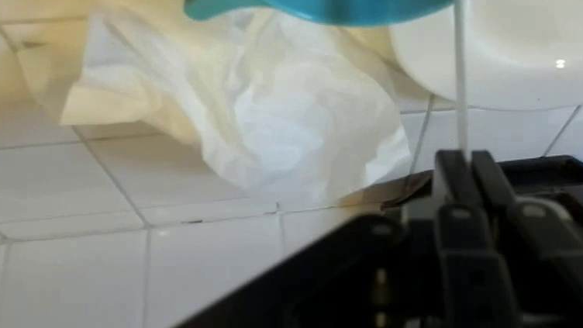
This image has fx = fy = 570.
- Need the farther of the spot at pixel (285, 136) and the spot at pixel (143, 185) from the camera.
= spot at pixel (143, 185)
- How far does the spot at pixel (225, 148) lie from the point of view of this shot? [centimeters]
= 29.6
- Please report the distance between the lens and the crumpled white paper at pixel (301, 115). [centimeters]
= 31.3
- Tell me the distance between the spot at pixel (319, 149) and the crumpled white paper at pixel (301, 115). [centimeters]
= 2.6
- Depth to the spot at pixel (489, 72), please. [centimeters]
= 30.8
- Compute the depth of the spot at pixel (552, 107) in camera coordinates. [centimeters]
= 34.4
